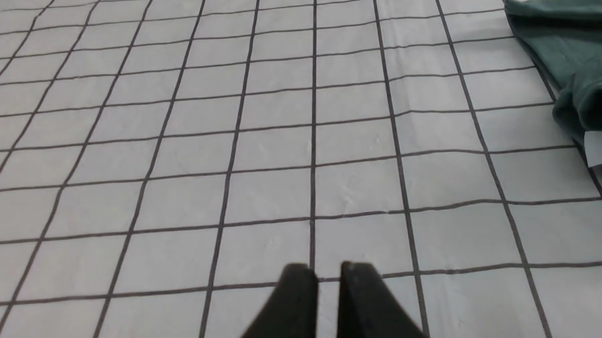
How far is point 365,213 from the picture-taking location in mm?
305

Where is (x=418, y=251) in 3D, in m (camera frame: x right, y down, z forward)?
(0.055, 0.038, 0.282)

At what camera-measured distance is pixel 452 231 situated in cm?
28.9

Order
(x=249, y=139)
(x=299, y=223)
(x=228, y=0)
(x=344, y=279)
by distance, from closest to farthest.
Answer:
1. (x=344, y=279)
2. (x=299, y=223)
3. (x=249, y=139)
4. (x=228, y=0)

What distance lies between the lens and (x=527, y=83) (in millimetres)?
367

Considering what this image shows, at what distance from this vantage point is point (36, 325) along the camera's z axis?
28.1 centimetres

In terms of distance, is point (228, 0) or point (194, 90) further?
point (228, 0)

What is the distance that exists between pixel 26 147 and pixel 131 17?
0.548 ft

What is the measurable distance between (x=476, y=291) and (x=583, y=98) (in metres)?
0.105

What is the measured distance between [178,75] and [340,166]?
15.8cm

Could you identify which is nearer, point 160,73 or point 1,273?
point 1,273

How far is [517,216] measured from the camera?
290 mm

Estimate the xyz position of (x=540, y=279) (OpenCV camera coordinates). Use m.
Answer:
(0.103, 0.048, 0.262)

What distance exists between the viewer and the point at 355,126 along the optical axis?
358mm

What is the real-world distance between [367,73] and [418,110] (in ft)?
0.179

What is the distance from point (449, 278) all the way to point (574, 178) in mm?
91

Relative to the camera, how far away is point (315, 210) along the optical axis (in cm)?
31.1

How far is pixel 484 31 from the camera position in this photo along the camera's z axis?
0.418 m

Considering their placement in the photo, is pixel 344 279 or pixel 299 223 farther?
pixel 299 223

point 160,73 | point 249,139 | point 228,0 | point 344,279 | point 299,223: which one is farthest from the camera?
point 228,0

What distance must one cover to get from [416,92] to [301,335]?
0.304 m

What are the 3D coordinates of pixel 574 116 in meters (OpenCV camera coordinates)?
(0.145, -0.028, 0.320)

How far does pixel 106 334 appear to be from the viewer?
272 mm
